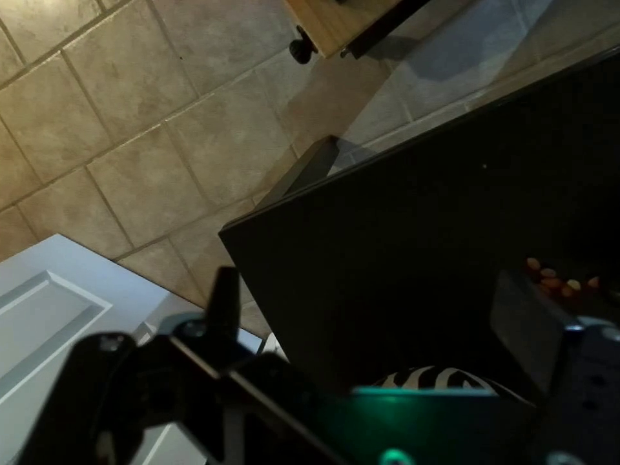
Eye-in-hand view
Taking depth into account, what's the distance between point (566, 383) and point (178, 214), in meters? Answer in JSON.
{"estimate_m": 1.41}
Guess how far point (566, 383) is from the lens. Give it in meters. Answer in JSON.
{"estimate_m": 0.09}
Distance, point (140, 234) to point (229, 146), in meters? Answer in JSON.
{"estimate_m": 0.42}
